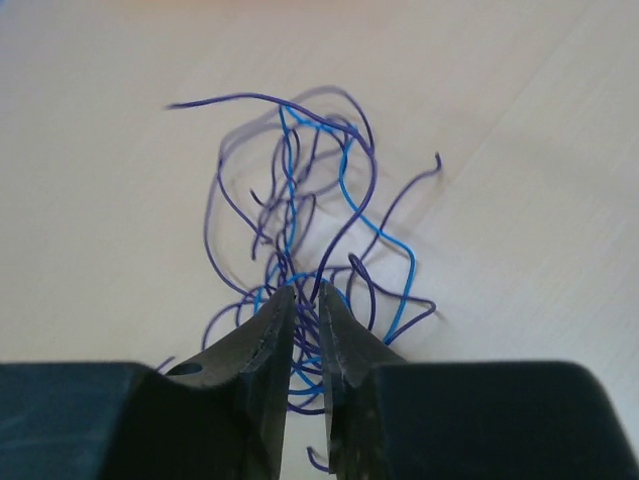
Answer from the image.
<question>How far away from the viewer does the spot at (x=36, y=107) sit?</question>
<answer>From where the picture was taken, the spot at (x=36, y=107) is about 339 millimetres away.</answer>
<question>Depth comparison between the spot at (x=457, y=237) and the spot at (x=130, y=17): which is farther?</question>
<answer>Checking the spot at (x=457, y=237) against the spot at (x=130, y=17), the farther from the camera turns out to be the spot at (x=130, y=17).</answer>
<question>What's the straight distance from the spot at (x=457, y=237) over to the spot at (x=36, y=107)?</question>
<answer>The spot at (x=36, y=107) lies at a distance from the spot at (x=457, y=237) of about 360 millimetres.</answer>
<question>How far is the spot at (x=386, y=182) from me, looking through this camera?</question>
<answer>The range from the camera to the spot at (x=386, y=182) is 213 millimetres.</answer>
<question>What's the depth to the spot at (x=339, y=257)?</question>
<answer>The camera is separated from the spot at (x=339, y=257) by 208 millimetres.</answer>
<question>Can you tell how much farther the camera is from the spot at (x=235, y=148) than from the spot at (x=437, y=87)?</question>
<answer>Behind the spot at (x=437, y=87), at a greater camera distance, sits the spot at (x=235, y=148), by 33 millimetres.</answer>
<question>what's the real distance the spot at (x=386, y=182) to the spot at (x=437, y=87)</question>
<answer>The vector from the spot at (x=386, y=182) to the spot at (x=437, y=87) has a length of 62 millimetres.</answer>
